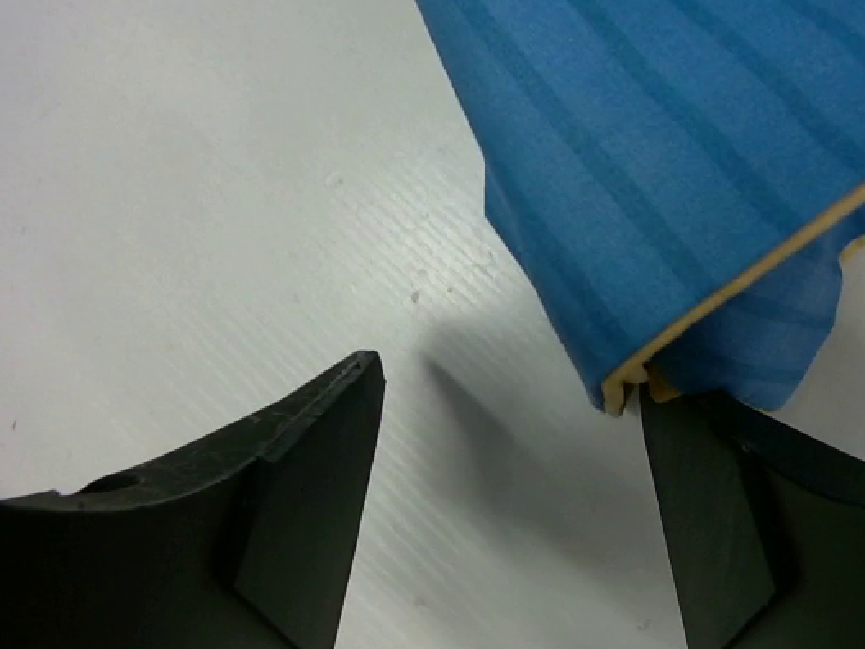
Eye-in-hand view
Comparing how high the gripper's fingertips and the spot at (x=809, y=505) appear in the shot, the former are higher.
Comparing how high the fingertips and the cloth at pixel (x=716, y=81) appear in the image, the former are lower.
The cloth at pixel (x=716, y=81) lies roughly 75 mm from the fingertips.
